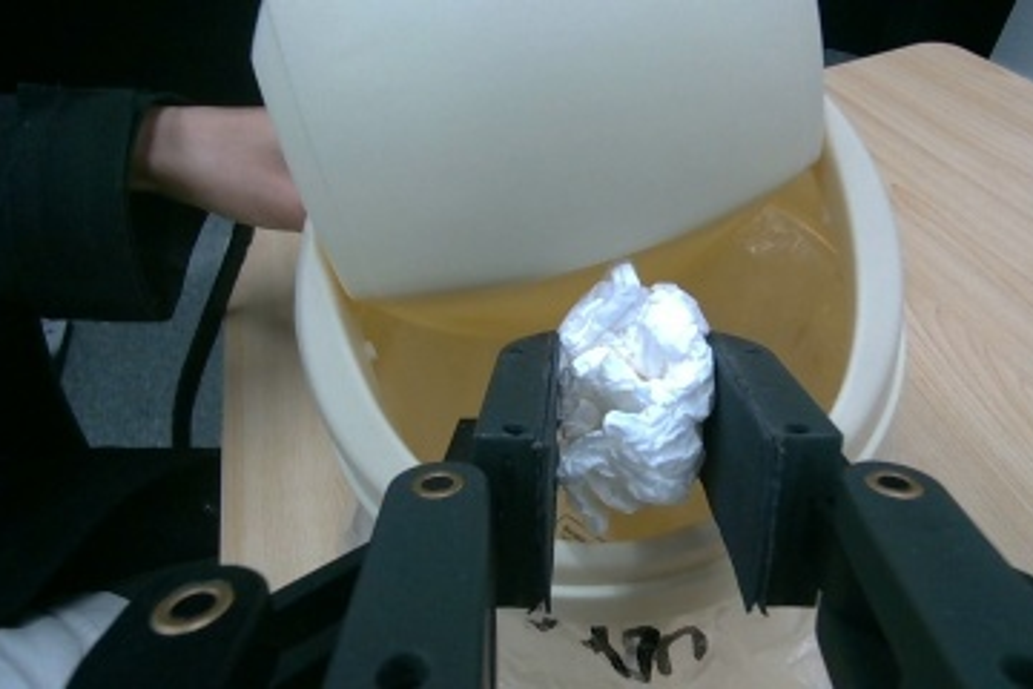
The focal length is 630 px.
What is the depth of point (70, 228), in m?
0.219
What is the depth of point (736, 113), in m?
0.102
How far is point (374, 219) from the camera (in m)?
0.102
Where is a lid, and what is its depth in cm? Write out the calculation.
Location: (523, 136)
Endpoints: (285, 149), (819, 149)
Span in pixels = 819 - 285 = 534 px
Real span ≈ 9.0 cm
Depth = focal length × real span / span in pixels = 630 × 9.0 / 534 = 10.6 cm
